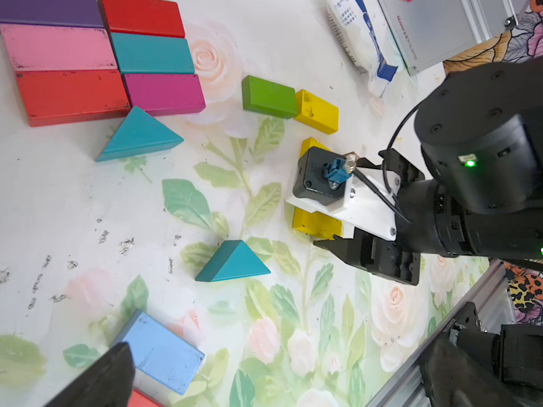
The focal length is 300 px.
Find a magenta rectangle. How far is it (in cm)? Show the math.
Location: (164, 94)
Edges: (128, 94), (202, 94)
Size in the image = 202 - 128 = 74 px
Physical size ~ 5.8 cm
Distance = focal length * physical size / size in the image = 300 * 5.8 / 74 = 23.5 cm
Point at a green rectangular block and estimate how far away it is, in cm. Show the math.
Location: (270, 98)
Edges: (266, 114), (273, 82)
Size in the image = sqrt((273 - 266)**2 + (114 - 82)**2) = 33 px
Physical size ~ 3.3 cm
Distance = focal length * physical size / size in the image = 300 * 3.3 / 33 = 30.0 cm
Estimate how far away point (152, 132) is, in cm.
21.9
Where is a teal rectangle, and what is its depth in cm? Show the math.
Location: (143, 53)
Edges: (115, 52), (190, 53)
Size in the image = sqrt((190 - 115)**2 + (53 - 52)**2) = 75 px
Physical size ~ 5.9 cm
Distance = focal length * physical size / size in the image = 300 * 5.9 / 75 = 23.6 cm
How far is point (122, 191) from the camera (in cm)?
22.8
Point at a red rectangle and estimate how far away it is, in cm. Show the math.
Location: (62, 96)
Edges: (71, 71), (76, 121)
Size in the image = sqrt((76 - 71)**2 + (121 - 71)**2) = 50 px
Physical size ~ 3.2 cm
Distance = focal length * physical size / size in the image = 300 * 3.2 / 50 = 19.2 cm
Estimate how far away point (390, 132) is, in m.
0.475
